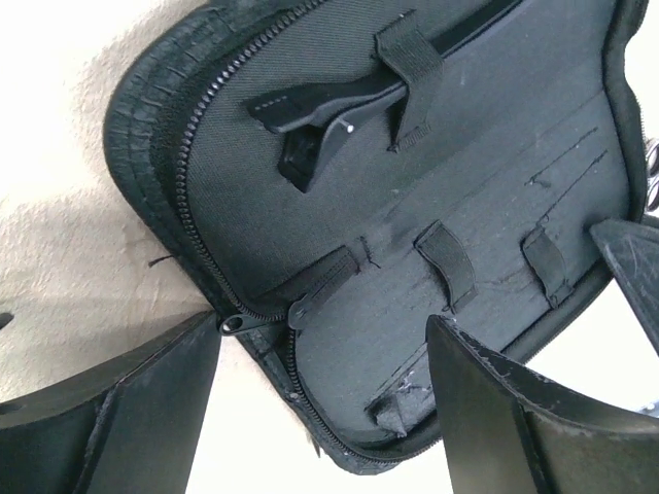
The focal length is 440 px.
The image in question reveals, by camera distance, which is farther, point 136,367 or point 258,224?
point 258,224

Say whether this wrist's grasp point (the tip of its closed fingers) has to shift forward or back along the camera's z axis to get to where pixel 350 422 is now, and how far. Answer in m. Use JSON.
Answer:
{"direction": "forward", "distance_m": 0.031}

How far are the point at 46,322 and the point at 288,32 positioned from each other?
0.10 metres

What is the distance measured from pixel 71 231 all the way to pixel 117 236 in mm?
11

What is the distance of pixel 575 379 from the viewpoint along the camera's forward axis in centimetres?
33.9

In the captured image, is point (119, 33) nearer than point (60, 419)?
No

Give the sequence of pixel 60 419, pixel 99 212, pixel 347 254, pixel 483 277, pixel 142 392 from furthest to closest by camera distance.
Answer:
pixel 483 277 → pixel 347 254 → pixel 99 212 → pixel 142 392 → pixel 60 419

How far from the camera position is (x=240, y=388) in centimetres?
16.9

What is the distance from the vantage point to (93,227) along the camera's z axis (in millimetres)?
123

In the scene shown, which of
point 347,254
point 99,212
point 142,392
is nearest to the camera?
point 142,392

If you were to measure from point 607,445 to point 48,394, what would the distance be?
89mm

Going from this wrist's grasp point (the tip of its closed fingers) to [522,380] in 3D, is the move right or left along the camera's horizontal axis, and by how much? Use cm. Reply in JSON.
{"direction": "right", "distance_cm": 4.1}

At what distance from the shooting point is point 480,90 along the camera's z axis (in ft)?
0.53

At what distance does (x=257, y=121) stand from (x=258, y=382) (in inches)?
4.00

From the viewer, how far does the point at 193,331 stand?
0.12 m

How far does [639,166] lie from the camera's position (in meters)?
0.22

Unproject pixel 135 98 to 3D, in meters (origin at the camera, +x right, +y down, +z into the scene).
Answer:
(-0.045, -0.035, 0.105)

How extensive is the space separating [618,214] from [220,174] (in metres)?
0.21

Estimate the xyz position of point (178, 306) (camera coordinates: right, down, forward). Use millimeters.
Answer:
(-49, 19, 144)

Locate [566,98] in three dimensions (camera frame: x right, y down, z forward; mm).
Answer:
(107, -67, 195)

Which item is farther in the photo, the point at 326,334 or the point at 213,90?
the point at 326,334

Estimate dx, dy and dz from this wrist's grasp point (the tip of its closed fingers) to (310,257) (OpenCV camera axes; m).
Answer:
(-0.004, -0.022, 0.005)

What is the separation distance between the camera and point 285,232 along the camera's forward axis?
14.3cm

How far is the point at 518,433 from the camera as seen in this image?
70 mm

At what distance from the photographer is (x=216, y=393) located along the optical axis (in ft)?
0.54

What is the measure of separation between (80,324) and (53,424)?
0.07m

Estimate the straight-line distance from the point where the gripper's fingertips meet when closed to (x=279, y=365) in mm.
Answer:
25
